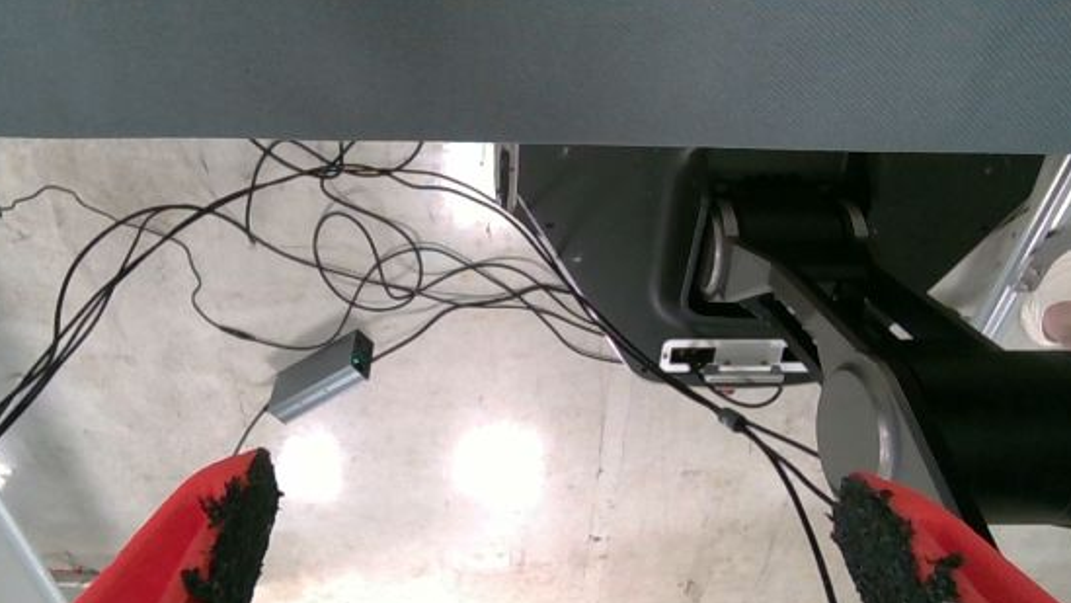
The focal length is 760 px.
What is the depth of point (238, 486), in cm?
8.6
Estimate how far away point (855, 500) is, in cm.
9.5
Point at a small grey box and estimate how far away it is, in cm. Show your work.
Position in the image: (320, 381)
Opposite edges: (266, 406), (373, 346)
Size in pixels = √((373 - 266)² + (406 - 346)²) = 123 px
Physical size ≈ 23.7 cm
Depth = focal length × physical size / size in pixels = 760 × 23.7 / 123 = 146.4 cm
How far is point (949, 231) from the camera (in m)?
0.941
